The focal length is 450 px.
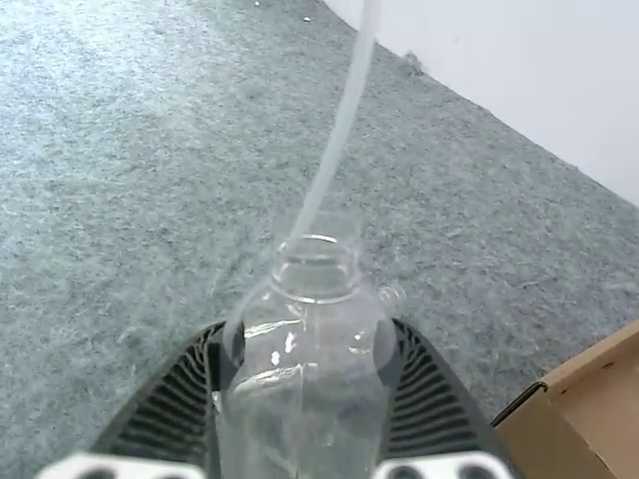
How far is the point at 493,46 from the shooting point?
1.477 ft

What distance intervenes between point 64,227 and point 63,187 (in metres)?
0.033

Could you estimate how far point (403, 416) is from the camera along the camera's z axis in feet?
0.302

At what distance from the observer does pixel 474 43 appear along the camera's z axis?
18.21 inches

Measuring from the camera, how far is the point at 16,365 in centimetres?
20.2

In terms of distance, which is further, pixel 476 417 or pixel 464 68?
pixel 464 68

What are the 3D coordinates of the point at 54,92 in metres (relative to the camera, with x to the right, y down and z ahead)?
(-0.203, -0.110, 0.336)

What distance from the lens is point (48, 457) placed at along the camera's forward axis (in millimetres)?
181

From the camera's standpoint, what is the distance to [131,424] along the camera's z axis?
8.3cm

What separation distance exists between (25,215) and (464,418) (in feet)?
0.883

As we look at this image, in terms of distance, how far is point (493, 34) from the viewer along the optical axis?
447 mm

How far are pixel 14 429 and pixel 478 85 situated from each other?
0.471 metres

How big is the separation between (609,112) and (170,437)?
0.442 m

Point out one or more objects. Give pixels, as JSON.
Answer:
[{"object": "clear bottle", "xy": [306, 349]}]

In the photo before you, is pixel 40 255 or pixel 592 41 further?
pixel 592 41

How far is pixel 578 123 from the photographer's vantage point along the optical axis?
0.415m

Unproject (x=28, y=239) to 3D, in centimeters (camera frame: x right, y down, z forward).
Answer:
(-16.6, -0.1, 25.0)
